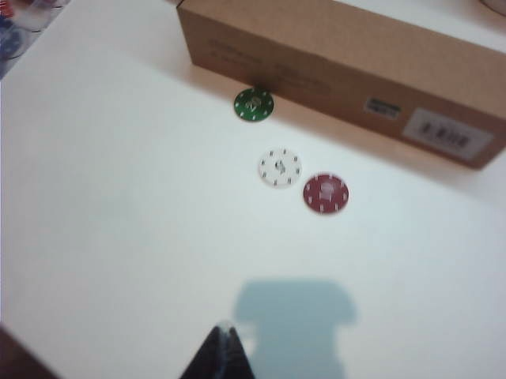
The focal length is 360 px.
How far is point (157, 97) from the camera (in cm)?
35.9
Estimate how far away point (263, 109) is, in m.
0.345
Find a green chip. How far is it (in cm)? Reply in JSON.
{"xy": [254, 104], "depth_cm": 34.8}
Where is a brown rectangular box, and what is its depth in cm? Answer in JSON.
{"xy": [422, 87], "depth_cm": 26.8}
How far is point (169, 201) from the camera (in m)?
0.316
